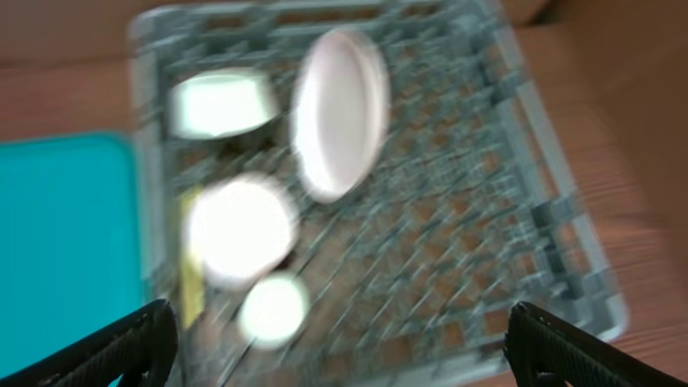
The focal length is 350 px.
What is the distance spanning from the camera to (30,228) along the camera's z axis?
0.427 metres

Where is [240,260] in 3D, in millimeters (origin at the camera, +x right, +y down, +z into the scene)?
(-102, 70, 352)

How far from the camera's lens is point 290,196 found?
0.470 meters

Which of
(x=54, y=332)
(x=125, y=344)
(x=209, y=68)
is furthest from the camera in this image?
(x=209, y=68)

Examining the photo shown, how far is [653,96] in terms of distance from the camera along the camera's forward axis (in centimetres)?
50.8

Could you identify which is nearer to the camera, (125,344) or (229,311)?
(125,344)

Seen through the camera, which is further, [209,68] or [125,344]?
[209,68]

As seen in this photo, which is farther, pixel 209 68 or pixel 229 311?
pixel 209 68

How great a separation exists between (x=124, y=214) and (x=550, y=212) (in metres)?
0.552

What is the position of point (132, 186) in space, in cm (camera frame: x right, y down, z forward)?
(-27.6, -0.7, 45.9)

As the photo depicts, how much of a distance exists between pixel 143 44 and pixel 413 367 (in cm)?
49.2

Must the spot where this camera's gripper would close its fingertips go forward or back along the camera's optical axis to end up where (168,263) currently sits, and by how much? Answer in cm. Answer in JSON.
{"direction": "forward", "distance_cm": 27.5}

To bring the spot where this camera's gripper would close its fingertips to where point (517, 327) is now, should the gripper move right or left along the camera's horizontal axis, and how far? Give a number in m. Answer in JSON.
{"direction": "right", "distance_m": 0.046}

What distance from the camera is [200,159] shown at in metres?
0.471

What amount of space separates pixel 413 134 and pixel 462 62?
0.155 meters

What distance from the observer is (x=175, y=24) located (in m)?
0.449

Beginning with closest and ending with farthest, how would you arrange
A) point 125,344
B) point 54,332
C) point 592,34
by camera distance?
point 125,344 → point 54,332 → point 592,34

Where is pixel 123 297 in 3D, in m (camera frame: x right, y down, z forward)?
(-0.261, 0.126, 0.415)

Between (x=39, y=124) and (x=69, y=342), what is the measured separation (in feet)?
0.970

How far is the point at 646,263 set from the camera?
20.25 inches

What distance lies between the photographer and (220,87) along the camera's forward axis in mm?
386

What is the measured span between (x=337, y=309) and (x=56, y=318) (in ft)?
1.073

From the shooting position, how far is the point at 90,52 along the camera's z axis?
505 millimetres

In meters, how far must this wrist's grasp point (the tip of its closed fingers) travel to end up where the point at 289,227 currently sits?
0.301

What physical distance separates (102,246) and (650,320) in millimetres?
743

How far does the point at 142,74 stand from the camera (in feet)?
1.325

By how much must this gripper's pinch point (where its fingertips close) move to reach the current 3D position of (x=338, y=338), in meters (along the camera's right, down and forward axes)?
(-0.003, 0.144, 0.330)
